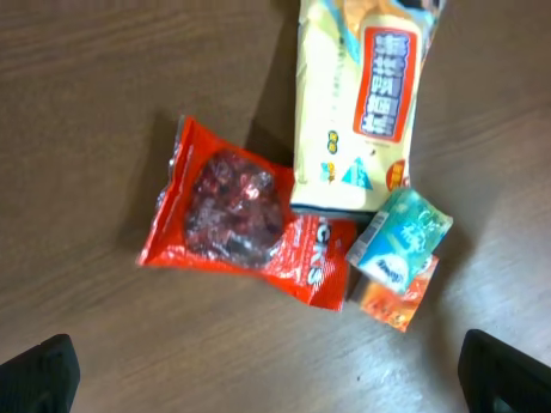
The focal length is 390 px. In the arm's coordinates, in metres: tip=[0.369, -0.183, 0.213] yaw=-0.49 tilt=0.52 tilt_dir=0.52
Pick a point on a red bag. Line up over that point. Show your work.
Red bag: pixel (245, 216)
Where the gripper would land: (190, 256)
Error right in the picture ≈ 0.039 m
Error up in the picture ≈ 0.030 m
Picture right, in the arm's axes = (cos(yaw), sin(yaw)) = (cos(-0.49), sin(-0.49)) = (0.882, -0.471)
Picture up, in the arm's axes = (-sin(yaw), cos(yaw)) = (0.471, 0.882)
Move = error right × picture right + error up × picture up = 0.039 × (0.882, -0.471) + 0.030 × (0.471, 0.882) = (0.049, 0.008) m
Target = tip + move = (0.369, -0.183) + (0.049, 0.008) = (0.418, -0.175) m
Length of the move = √(0.049² + 0.008²) = 0.050 m
Lined up before the move (within 0.02 m)? 0.050 ≥ 0.02, so no
